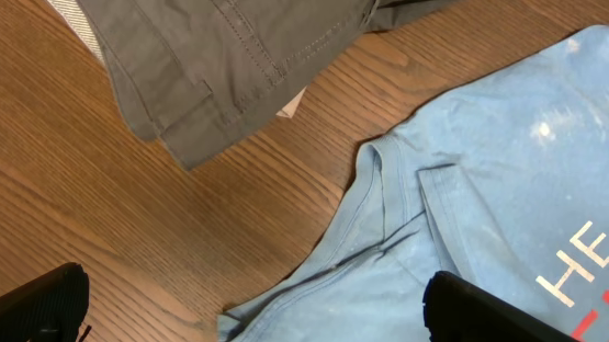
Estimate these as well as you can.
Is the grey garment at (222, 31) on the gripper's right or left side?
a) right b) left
b
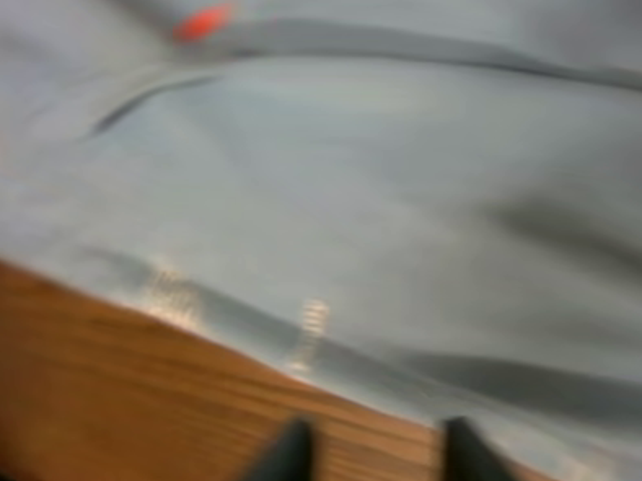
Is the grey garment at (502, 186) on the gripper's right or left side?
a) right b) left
a
